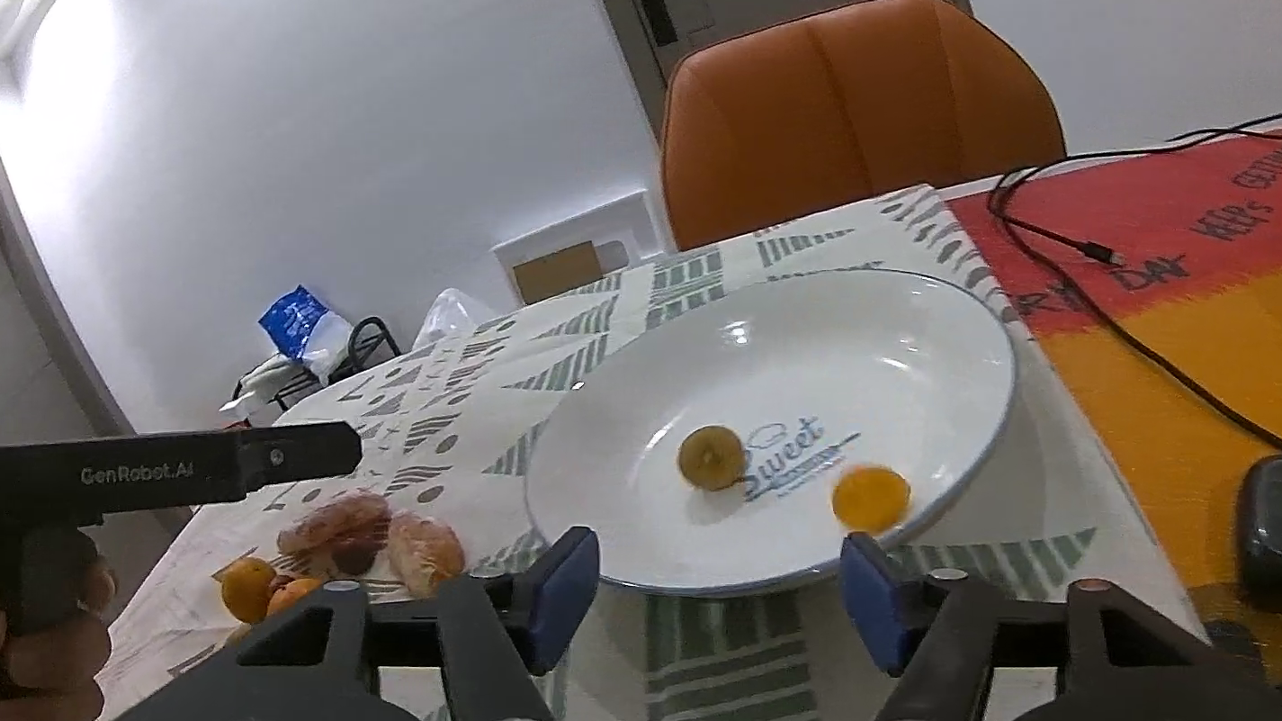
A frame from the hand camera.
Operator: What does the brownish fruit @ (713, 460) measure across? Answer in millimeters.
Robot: About 27 millimeters
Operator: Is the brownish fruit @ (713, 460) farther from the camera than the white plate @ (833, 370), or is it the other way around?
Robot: The white plate
